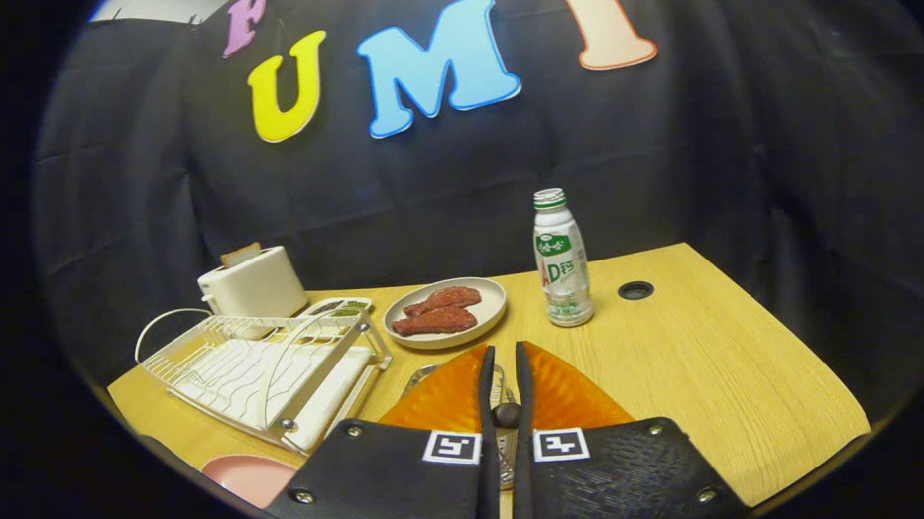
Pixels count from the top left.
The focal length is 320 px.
Estimate the bottle located at (561, 259)'s real width, not how big it looks in the image. I need it in meters. Number only.
Answer:
0.06
closest to cam between the toaster located at (253, 281) and the white dish rack located at (261, 368)?
Answer:
white dish rack
dist the wooden table located at (737, 383) to the toaster located at (253, 281)? I need it in meters. Number only.
Answer:
0.75
